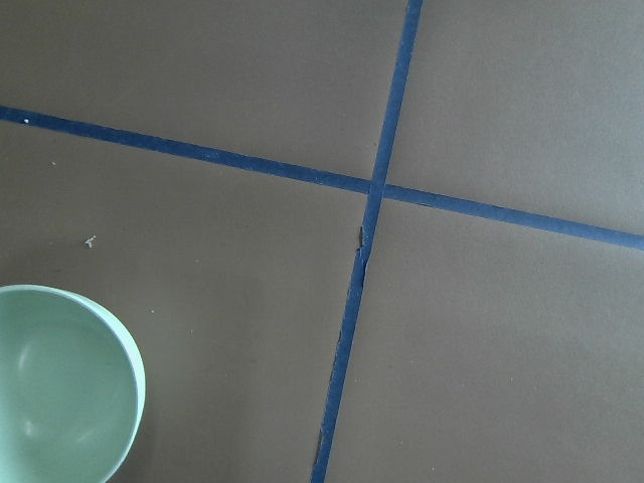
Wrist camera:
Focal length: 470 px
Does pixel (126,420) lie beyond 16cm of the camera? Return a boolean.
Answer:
True
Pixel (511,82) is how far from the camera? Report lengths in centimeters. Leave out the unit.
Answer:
33.5
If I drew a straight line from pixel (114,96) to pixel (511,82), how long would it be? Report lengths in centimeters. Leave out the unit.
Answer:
28.3
